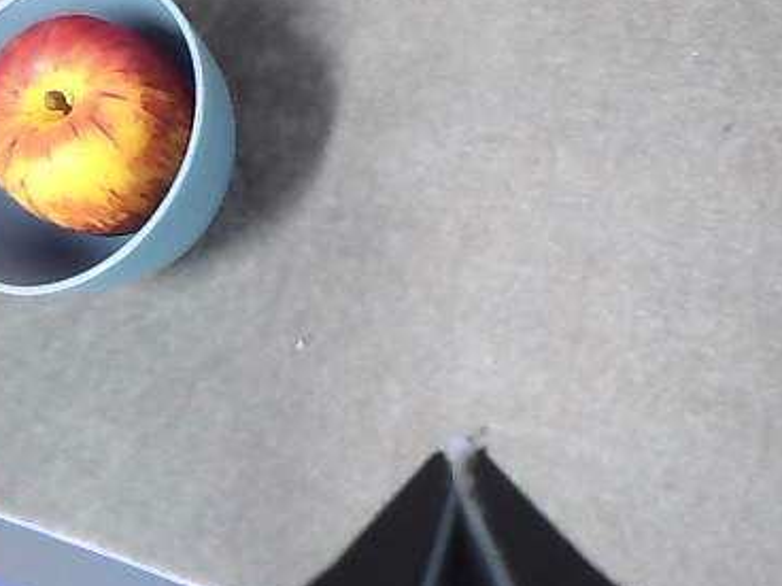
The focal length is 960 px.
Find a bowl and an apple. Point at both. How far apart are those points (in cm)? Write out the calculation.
Bowl: at (5, 249), depth ≈ 35.1 cm
Apple: at (79, 107), depth ≈ 32.4 cm
Difference in the image plane ≈ 6.0 cm
Depth difference = 35.1 − 32.4 = 2.7 cm
Straight-line distance = √(difference in the image plane² + depth difference²) = √(6.0² + 2.7²) = 6.6 cm
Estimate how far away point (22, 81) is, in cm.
33.2
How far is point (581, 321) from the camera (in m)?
0.32
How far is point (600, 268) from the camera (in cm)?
31.9
